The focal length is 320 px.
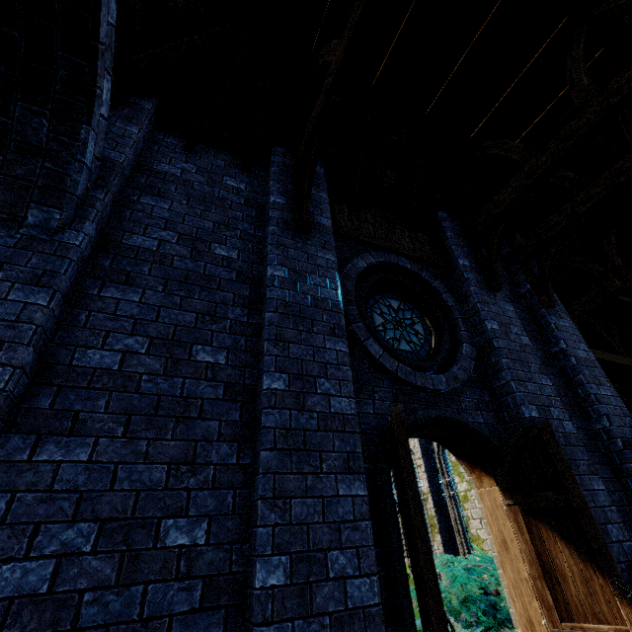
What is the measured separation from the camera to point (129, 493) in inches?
96.7

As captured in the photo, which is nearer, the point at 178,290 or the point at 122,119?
the point at 178,290

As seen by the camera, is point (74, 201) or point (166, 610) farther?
point (74, 201)

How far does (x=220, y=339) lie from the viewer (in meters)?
3.49

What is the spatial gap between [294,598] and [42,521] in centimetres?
184

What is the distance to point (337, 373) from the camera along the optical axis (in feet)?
11.6

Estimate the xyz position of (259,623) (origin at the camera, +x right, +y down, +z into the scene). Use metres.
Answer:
(-0.39, 2.10, 2.15)

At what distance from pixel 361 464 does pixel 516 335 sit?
4.11 m

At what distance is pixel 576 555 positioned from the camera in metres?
3.44

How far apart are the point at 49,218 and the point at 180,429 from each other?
2.38 metres

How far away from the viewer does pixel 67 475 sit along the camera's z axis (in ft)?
7.75

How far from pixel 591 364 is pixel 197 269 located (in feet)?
23.8

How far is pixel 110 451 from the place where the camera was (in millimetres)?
2545

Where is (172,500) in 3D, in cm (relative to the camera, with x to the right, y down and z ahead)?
(-116, 148, 254)

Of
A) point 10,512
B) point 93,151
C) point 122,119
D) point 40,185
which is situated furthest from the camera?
point 122,119

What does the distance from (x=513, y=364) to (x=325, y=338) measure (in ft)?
10.9

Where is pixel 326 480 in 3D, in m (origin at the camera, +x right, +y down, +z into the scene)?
(0.09, 1.48, 2.84)

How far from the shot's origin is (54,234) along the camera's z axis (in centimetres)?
304

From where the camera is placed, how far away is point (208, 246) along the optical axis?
414 centimetres

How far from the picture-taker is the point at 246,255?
4.33 metres

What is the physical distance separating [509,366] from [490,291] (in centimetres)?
167

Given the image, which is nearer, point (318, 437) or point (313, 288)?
point (318, 437)

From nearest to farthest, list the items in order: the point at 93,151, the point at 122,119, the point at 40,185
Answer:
the point at 40,185, the point at 93,151, the point at 122,119
